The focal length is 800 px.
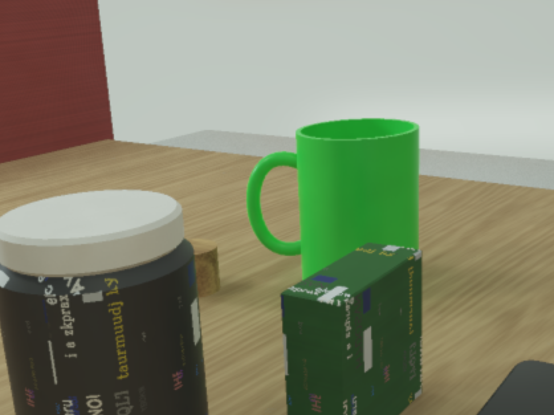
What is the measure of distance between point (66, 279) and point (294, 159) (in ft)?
0.890

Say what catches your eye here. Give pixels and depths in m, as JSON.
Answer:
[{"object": "box", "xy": [353, 349], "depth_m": 0.338}, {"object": "jar", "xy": [104, 348], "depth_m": 0.294}, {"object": "mug", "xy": [346, 188], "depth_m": 0.505}]

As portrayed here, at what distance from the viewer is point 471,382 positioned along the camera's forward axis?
415 millimetres

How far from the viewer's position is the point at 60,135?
1.134 m

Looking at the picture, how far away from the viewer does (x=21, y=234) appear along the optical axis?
0.296m

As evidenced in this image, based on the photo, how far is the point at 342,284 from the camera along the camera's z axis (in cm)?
34.5

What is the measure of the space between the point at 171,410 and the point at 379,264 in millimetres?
117

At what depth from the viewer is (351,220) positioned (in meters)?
0.510

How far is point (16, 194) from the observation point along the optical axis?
2.905 feet

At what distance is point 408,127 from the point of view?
545 mm

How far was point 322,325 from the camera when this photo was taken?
1.089 feet

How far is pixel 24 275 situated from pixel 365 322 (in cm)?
14.3

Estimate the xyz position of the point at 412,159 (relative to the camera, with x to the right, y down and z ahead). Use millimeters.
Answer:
(86, -30, 516)

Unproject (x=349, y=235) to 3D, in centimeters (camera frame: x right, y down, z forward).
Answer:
(4.6, 1.8, 51.3)
